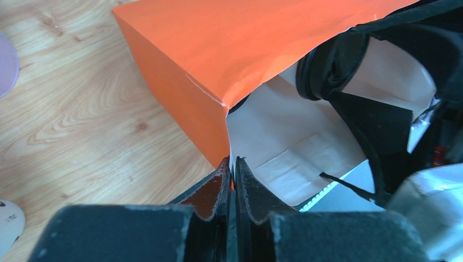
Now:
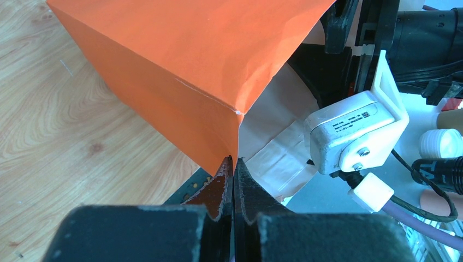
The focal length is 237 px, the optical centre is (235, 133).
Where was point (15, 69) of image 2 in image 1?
[91, 50]
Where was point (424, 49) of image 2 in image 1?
moved
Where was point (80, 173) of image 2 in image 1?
[125, 146]
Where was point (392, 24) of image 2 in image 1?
moved
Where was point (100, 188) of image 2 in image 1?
[139, 162]
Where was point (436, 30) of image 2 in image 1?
moved
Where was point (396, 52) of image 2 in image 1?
moved
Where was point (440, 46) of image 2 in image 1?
moved
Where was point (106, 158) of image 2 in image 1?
[149, 137]
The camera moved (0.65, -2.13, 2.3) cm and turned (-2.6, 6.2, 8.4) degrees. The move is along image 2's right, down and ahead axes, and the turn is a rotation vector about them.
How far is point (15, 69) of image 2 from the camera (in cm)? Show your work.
Match in image 1: (91, 50)
Lens distortion: small
Corrected for the turn = (91, 50) rotated by (2.6, -6.2, -8.4) degrees = (38, 57)
Parallax in x = 38 - 15 = 23 px
Pixels from centre = 38 - 235 = -197 px
Depth = (focal length · move right - pixels from centre · move ahead) / parallax = (237 · 0.65 - (-197) · 2.3) / 23 = (154.05 - (-453.1)) / 23 = 607.15 / 23 = 26.4 cm
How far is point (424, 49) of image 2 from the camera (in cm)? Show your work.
Match in image 1: it moved, so can't triangulate
Depth by eye ≈ 15.2 cm
